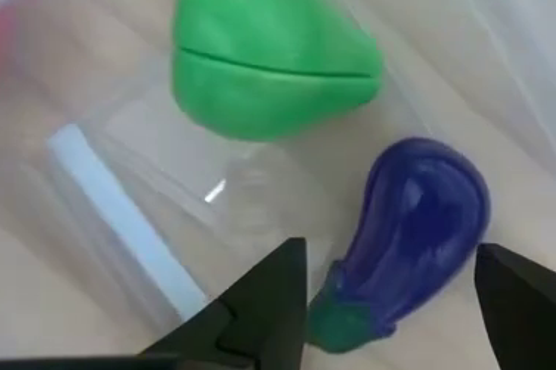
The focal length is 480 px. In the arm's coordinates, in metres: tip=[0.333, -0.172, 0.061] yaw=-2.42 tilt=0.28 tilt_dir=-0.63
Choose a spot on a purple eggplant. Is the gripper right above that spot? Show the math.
Purple eggplant: at (413, 243)
Spot straight below the gripper: (389, 242)
Gap right in the image ≈ 0.007 m
Gap up in the image ≈ -0.001 m
Image right, in the arm's axes = (cos(yaw), sin(yaw)) = (cos(-2.42), sin(-2.42)) = (-0.751, -0.661)
Image up, in the arm's axes = (-sin(yaw), cos(yaw)) = (0.661, -0.751)
Move = gap right × image right + gap up × image up = 0.007 × (-0.751, -0.661) + (-0.001) × (0.661, -0.751) = (-0.006, -0.004) m
Goal = tip + move = (0.333, -0.172) + (-0.006, -0.004) = (0.327, -0.176) m
Distance to move = √((-0.006)² + (-0.004)²) = 0.007 m
Lined up (within 0.02 m)? 0.007 < 0.02, so yes
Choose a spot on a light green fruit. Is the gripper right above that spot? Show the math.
Light green fruit: at (273, 44)
Spot straight below the gripper: (389, 242)
Gap right in the image ≈ -0.030 m
Gap up in the image ≈ 0.053 m
Image right, in the arm's axes = (cos(yaw), sin(yaw)) = (cos(-2.42), sin(-2.42)) = (-0.751, -0.661)
Image up, in the arm's axes = (-sin(yaw), cos(yaw)) = (0.661, -0.751)
Move = gap right × image right + gap up × image up = -0.030 × (-0.751, -0.661) + 0.053 × (0.661, -0.751) = (0.058, -0.020) m
Goal = tip + move = (0.333, -0.172) + (0.058, -0.020) = (0.391, -0.192) m
Distance to move = √(0.058² + (-0.020)²) = 0.061 m
Lined up (within 0.02 m)? 0.061 ≥ 0.02, so no
